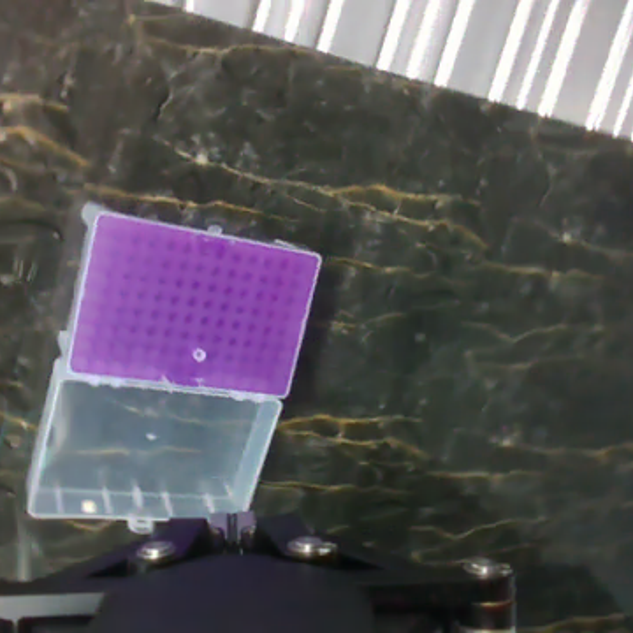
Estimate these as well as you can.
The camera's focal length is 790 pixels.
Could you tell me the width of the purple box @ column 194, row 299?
That'd be about 80 millimetres.
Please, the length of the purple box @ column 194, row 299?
Roughly 121 millimetres.
